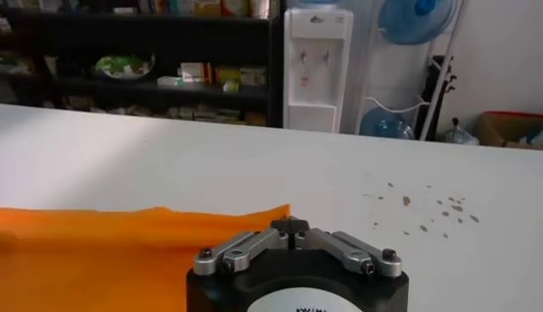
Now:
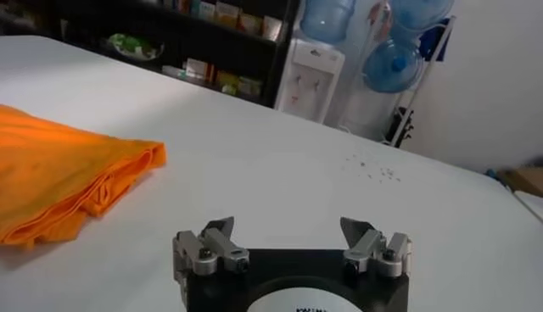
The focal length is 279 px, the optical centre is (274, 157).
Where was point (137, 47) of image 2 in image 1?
[126, 67]
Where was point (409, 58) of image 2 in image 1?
out of view
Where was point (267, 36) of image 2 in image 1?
[258, 15]
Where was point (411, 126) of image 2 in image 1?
[452, 76]
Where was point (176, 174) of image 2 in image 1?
out of view
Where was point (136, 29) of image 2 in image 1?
[122, 46]
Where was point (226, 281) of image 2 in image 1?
on the gripper
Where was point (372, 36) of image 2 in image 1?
out of view
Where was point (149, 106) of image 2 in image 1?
[73, 181]
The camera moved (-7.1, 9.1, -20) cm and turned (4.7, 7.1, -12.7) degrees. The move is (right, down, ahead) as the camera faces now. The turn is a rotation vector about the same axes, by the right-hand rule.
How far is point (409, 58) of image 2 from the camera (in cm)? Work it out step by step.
Same point in image 1: out of view, so can't triangulate
Estimated depth: about 135.4 cm
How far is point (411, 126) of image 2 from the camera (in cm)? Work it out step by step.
Same point in image 1: (452, 76)
Lens distortion: small
With the camera's turn undone = (452, 76) rotated by (-4.7, -7.1, 12.7) degrees = (414, 139)
Disparity in y = 139 - 126 = 13 px
Pixels from centre = 139 - 157 = -18 px
Depth = (focal length * move down - pixels from centre * move ahead) / disparity = (279 * 9.1 - (-18) * (-20)) / 13 = (2538.9 - 360) / 13 = 2178.9 / 13 = 167.6 cm
